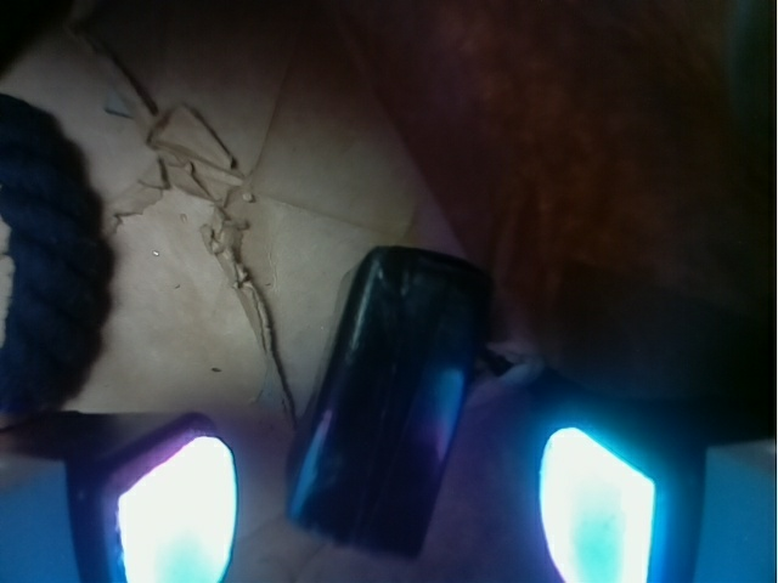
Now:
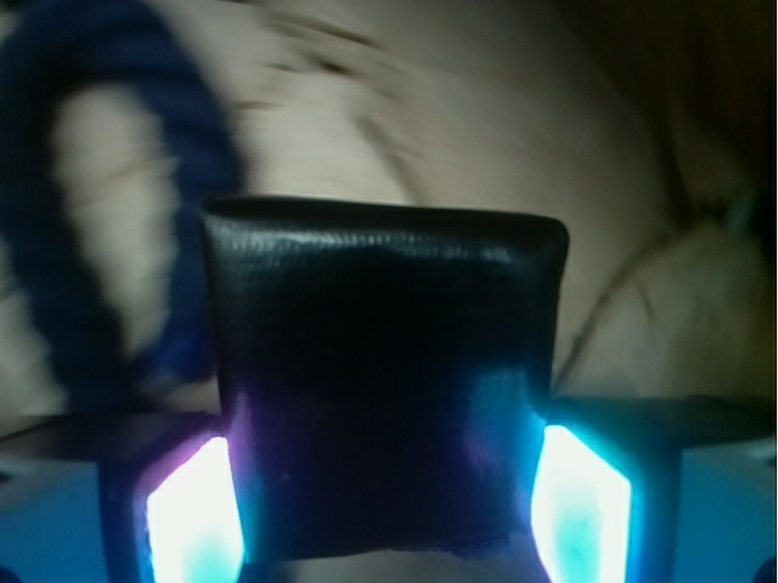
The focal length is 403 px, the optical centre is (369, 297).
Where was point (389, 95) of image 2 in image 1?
[236, 216]
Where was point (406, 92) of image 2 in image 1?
[253, 216]
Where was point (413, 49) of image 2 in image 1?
[267, 175]
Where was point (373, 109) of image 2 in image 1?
[219, 228]
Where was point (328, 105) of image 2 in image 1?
[176, 218]
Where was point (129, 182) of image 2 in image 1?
out of view
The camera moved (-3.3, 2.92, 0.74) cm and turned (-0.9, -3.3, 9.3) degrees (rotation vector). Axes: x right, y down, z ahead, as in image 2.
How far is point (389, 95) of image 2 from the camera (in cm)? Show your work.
In image 1: (236, 216)
Lens distortion: small
With the camera's turn undone = (236, 216) rotated by (0.9, 3.3, -9.3) degrees = (249, 231)
Disparity in x = 249 - 389 = -140 px
Pixels from centre = 249 - 369 = -120 px
Depth = (focal length * move right - pixels from centre * move ahead) / disparity = (403 * (-3.3) - (-120) * 0.74) / (-140) = (-1329.9 - (-88.8)) / (-140) = -1241.1 / (-140) = 8.9 cm
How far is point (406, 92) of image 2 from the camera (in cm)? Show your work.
In image 1: (253, 216)
Lens distortion: small
With the camera's turn undone = (253, 216) rotated by (0.9, 3.3, -9.3) degrees = (266, 228)
Disparity in x = 266 - 406 = -140 px
Pixels from centre = 266 - 369 = -103 px
Depth = (focal length * move right - pixels from centre * move ahead) / disparity = (403 * (-3.3) - (-103) * 0.74) / (-140) = (-1329.9 - (-76.22)) / (-140) = -1253.68 / (-140) = 9.0 cm
